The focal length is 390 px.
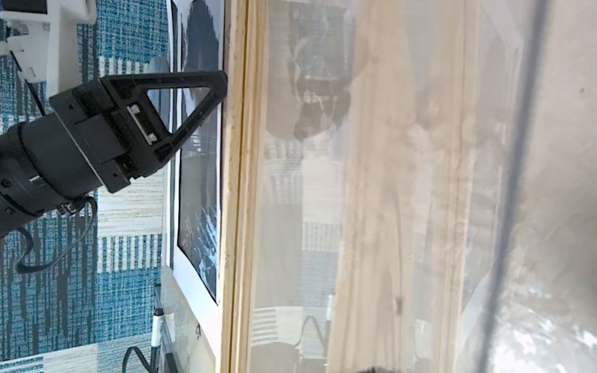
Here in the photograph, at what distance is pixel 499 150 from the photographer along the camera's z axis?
0.372 ft

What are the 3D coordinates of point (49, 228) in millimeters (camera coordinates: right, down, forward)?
(-439, 71, 834)

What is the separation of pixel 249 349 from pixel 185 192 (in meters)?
0.288

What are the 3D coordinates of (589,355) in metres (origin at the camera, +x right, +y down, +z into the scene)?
(0.075, 0.041, 0.089)

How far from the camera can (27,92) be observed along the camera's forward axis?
2.535ft

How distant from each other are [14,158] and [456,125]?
284mm

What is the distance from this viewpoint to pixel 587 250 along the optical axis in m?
0.089

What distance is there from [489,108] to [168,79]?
0.809 ft

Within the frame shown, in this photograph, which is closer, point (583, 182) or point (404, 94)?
point (583, 182)

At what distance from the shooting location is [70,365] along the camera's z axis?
2.968 feet

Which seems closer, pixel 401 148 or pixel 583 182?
pixel 583 182

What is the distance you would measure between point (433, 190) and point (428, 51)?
50 millimetres

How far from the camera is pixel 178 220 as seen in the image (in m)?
0.627

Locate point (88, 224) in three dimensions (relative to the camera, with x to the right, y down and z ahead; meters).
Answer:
(-0.384, 0.067, 0.854)

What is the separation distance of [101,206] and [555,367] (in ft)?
2.879

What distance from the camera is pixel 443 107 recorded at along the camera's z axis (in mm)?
135

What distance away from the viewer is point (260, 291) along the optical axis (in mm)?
319

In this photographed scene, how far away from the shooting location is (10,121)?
0.774 m

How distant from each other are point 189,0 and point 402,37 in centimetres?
44.7

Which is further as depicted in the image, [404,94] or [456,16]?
[404,94]

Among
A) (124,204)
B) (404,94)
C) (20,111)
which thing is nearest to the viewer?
(404,94)

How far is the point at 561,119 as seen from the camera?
0.095m

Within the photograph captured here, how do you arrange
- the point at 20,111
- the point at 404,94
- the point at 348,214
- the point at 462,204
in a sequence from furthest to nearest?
the point at 20,111 → the point at 348,214 → the point at 404,94 → the point at 462,204
